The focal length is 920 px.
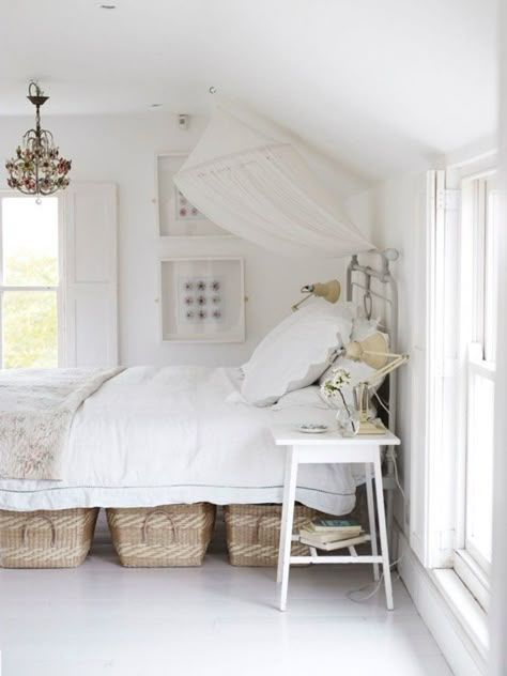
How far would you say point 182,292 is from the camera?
6969 millimetres

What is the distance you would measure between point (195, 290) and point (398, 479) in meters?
3.23

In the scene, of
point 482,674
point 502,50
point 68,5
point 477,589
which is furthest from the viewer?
point 68,5

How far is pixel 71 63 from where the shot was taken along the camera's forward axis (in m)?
5.14

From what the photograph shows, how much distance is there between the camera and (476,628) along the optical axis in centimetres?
282

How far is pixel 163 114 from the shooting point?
692 cm

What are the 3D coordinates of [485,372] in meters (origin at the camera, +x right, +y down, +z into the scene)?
(0.79, 0.12, 3.14)

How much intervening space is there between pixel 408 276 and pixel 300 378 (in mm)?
699

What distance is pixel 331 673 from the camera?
3084 mm

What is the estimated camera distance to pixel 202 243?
6.94 m

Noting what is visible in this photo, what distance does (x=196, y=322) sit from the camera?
22.9ft

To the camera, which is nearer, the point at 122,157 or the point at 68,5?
the point at 68,5

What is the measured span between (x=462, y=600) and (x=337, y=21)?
199 cm

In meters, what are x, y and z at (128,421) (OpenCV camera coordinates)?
(-0.55, 0.37, 4.06)

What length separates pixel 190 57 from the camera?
5004 mm

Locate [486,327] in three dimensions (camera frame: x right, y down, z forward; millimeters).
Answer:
(829, -36, 3287)

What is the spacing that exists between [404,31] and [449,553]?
1864 mm

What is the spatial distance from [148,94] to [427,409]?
3.57 meters

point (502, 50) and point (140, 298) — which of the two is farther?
point (140, 298)

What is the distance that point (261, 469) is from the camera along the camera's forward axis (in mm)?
3967

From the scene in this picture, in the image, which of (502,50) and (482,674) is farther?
(482,674)

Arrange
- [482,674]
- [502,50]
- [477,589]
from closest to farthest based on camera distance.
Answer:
[502,50]
[482,674]
[477,589]

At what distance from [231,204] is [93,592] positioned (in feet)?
6.58
